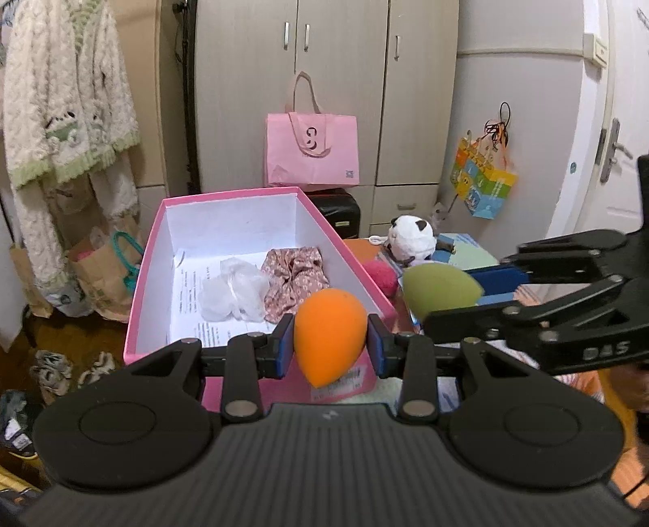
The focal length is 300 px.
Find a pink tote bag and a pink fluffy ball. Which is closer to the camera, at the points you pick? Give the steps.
Pink tote bag: at (312, 151), depth ~ 98.7 cm
Pink fluffy ball: at (379, 266), depth ~ 41.1 cm
Compare the depths: 41.1 < 98.7
Closer: pink fluffy ball
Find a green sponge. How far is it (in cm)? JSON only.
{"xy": [431, 286], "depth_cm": 16.0}
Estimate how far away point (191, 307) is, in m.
0.356
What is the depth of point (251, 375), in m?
0.078
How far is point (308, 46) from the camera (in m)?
0.891
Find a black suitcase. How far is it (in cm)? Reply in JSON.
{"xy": [336, 205], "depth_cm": 102.2}
